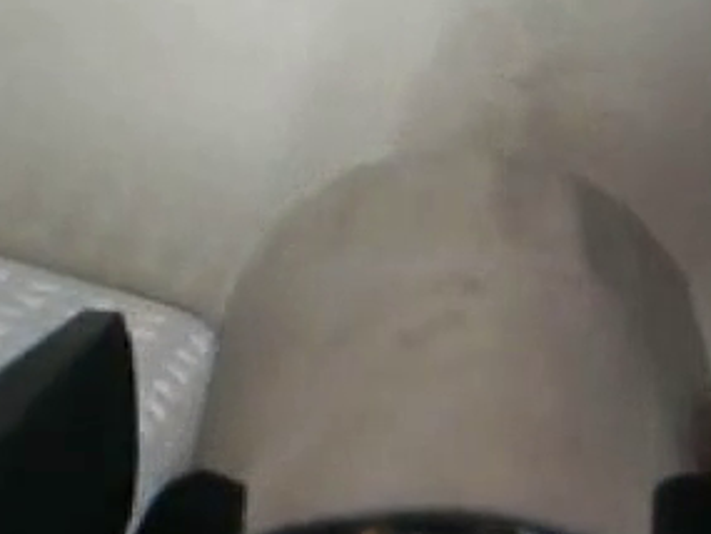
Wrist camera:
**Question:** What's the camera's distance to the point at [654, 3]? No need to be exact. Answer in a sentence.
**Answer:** The depth is 8 inches.

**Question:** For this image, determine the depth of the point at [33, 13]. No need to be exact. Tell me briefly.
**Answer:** 8 inches from the camera.

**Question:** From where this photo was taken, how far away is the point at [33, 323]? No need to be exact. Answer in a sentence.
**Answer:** The depth is 9 inches.

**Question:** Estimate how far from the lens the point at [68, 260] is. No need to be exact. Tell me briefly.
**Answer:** Maybe 9 inches.

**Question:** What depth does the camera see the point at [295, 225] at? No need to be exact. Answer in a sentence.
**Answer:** The camera is 8 inches from the point at [295, 225].

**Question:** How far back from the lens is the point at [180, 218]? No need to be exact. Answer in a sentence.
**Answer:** It's about 9 inches away.

